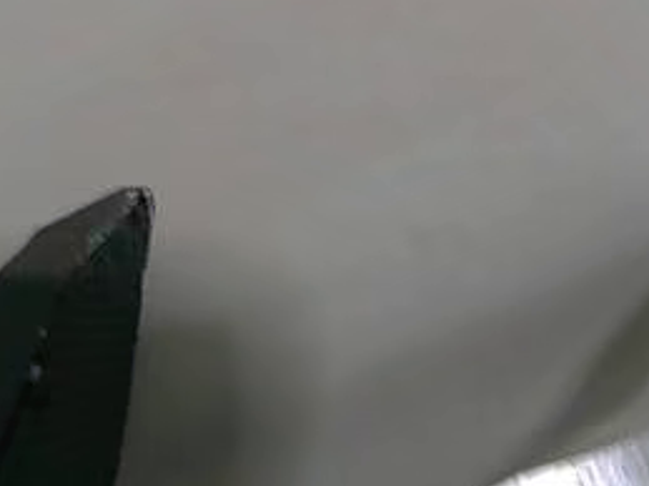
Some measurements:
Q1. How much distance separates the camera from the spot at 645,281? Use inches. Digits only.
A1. 4.9

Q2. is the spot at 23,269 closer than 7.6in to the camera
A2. yes

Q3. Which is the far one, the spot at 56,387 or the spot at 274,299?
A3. spot at 274,299

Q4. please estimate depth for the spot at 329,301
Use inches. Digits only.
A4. 4.6

